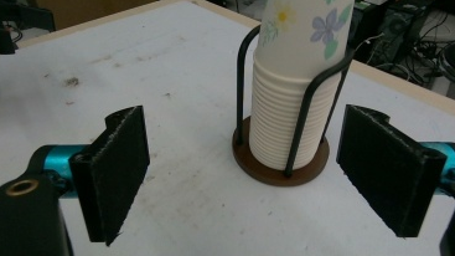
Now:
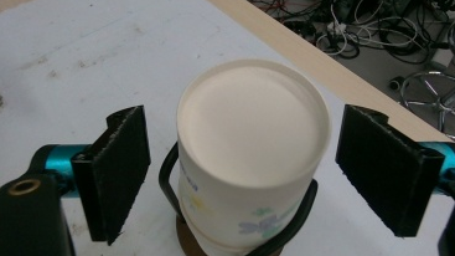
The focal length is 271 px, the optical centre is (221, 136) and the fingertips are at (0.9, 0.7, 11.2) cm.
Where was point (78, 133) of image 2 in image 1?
[141, 98]
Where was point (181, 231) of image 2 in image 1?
[238, 153]
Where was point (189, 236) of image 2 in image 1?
[245, 153]
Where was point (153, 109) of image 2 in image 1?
[201, 83]
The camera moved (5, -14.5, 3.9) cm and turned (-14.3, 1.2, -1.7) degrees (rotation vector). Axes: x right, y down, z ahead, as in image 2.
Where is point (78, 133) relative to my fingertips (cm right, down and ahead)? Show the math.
Match in image 1: (141, 98)
Lens distortion: small
With the camera's turn undone = (141, 98) rotated by (14.3, -1.2, 1.7) degrees = (131, 22)
Disparity in y = 22 - 133 = -111 px
Pixels from centre = 22 - 136 = -114 px
Depth = (focal length * move down - pixels from centre * move ahead) / disparity = (271 * (-14.5) - (-114) * 3.9) / (-111) = (-3929.5 - (-444.6)) / (-111) = -3484.9 / (-111) = 31.4 cm
Right of the camera = (x - centre x) * depth / focal length = (78 - 221) * 31.4 / 271 = -16.6 cm
Down from the camera = (y - centre y) * depth / focal length = (133 - 136) * 31.4 / 271 = -0.3 cm
From the fingertips = (right, down, depth) - fingertips = (-16.6, -0.3, 31.4) - (0.9, 0.7, 11.2) = (-17.5, -1.0, 20.2) cm
Between the fingers? no
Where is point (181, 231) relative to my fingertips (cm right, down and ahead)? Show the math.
Match in image 1: (238, 153)
Lens distortion: small
With the camera's turn undone = (238, 153) rotated by (14.3, -1.2, 1.7) degrees = (233, 85)
Disparity in y = 85 - 231 = -146 px
Pixels from centre = 85 - 136 = -51 px
Depth = (focal length * move down - pixels from centre * move ahead) / disparity = (271 * (-14.5) - (-51) * 3.9) / (-146) = (-3929.5 - (-198.9)) / (-146) = -3730.6 / (-146) = 25.6 cm
Right of the camera = (x - centre x) * depth / focal length = (181 - 221) * 25.6 / 271 = -3.8 cm
Down from the camera = (y - centre y) * depth / focal length = (231 - 136) * 25.6 / 271 = 9.0 cm
From the fingertips = (right, down, depth) - fingertips = (-3.8, 9.0, 25.6) - (0.9, 0.7, 11.2) = (-4.7, 8.3, 14.4) cm
Between the fingers? no
